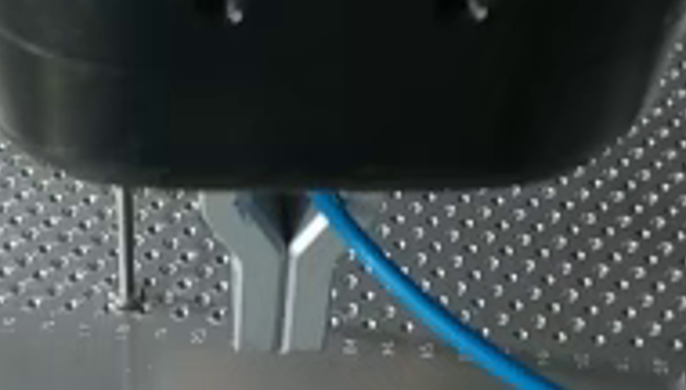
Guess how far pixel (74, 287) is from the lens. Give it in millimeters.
approximately 581 millimeters
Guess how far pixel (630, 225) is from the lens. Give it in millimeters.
approximately 669 millimeters
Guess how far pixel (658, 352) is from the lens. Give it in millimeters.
approximately 602 millimeters
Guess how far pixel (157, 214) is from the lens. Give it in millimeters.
approximately 628 millimeters
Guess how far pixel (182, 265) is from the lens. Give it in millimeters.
approximately 603 millimeters
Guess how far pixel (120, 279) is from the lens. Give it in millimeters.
approximately 569 millimeters
